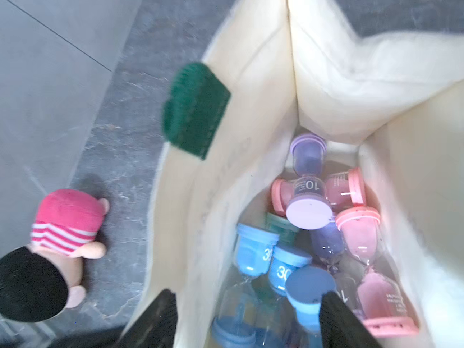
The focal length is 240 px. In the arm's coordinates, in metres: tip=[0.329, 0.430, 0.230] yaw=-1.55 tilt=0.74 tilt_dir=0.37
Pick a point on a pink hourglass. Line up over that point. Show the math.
Pink hourglass: pixel (386, 322)
Where the gripper would land: (299, 255)
Offset right in the image ≈ 0.068 m
Offset up in the image ≈ -0.039 m
Image right, in the arm's axes = (cos(yaw), sin(yaw)) = (cos(-1.55), sin(-1.55)) = (0.021, -1.000)
Image up, in the arm's axes = (-sin(yaw), cos(yaw)) = (1.000, 0.021)
Move = offset right × image right + offset up × image up = 0.068 × (0.021, -1.000) + (-0.039) × (1.000, 0.021) = (-0.038, -0.069) m
Goal = tip + move = (0.329, 0.430) + (-0.038, -0.069) = (0.291, 0.361) m
Length of the move = √((-0.038)² + (-0.069)²) = 0.079 m
Already lined up (within 0.02 m)? 0.079 ≥ 0.02, so no
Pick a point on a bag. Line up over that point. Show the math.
Bag: pixel (449, 112)
Where the gripper would land: (299, 255)
Offset right in the image ≈ 0.090 m
Offset up in the image ≈ 0.079 m
Image right, in the arm's axes = (cos(yaw), sin(yaw)) = (cos(-1.55), sin(-1.55)) = (0.021, -1.000)
Image up, in the arm's axes = (-sin(yaw), cos(yaw)) = (1.000, 0.021)
Move = offset right × image right + offset up × image up = 0.090 × (0.021, -1.000) + 0.079 × (1.000, 0.021) = (0.081, -0.088) m
Goal = tip + move = (0.329, 0.430) + (0.081, -0.088) = (0.410, 0.342) m
Length of the move = √(0.081² + (-0.088)²) = 0.120 m
Already lined up (within 0.02 m)? 0.120 ≥ 0.02, so no
